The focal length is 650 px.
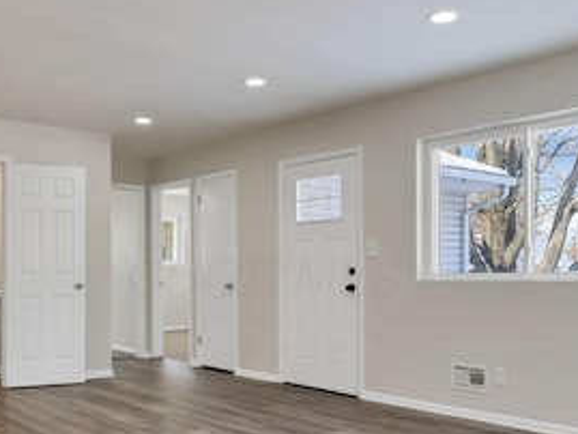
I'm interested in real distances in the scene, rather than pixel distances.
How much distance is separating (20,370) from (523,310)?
450 cm

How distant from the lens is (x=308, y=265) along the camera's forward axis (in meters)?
6.07

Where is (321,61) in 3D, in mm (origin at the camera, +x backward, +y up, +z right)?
(-4558, 1048, 210)

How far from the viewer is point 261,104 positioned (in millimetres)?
5695

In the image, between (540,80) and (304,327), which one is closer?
(540,80)

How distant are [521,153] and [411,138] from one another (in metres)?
0.89

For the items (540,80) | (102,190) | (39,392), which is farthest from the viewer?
(102,190)

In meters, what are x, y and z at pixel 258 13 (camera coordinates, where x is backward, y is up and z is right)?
(-3.73, 1.12, -0.18)

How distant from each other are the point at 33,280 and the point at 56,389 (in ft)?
3.52

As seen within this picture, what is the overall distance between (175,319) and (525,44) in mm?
7887

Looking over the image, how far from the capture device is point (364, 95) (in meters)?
5.44

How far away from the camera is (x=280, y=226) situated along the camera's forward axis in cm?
638

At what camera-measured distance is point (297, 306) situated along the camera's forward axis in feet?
20.2

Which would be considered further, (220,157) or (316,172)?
(220,157)

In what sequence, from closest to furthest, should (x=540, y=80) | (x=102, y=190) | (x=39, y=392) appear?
(x=540, y=80) < (x=39, y=392) < (x=102, y=190)

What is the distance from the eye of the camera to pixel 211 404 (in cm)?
516

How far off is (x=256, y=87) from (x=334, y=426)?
2642 mm

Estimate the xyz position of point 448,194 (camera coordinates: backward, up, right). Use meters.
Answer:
(-5.17, 0.16, 1.24)

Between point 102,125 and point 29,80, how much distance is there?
1522 mm

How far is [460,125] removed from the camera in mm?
4968

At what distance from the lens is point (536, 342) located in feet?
14.5

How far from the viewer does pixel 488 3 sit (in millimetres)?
3618

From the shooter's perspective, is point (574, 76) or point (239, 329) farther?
point (239, 329)
